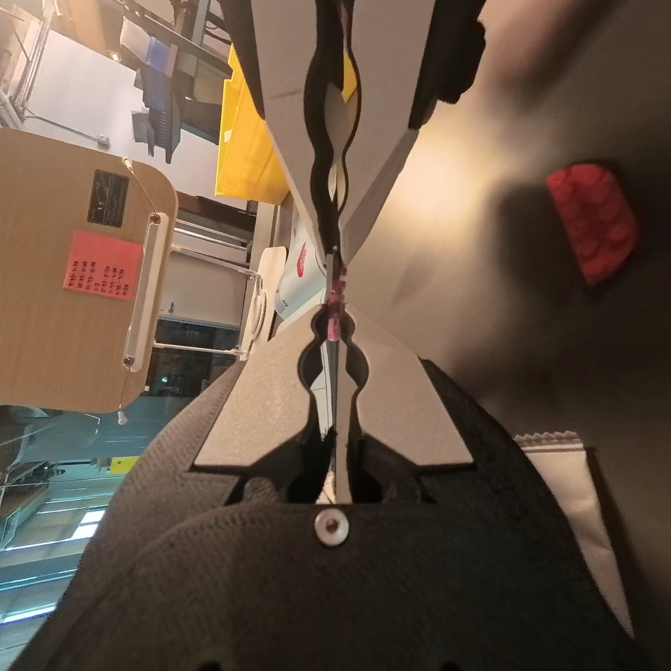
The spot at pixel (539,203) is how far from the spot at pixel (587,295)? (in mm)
45 millimetres
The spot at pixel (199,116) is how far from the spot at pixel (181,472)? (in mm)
2949 millimetres
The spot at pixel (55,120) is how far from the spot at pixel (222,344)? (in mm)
3626 millimetres
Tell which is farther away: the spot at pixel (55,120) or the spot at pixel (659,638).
the spot at pixel (55,120)
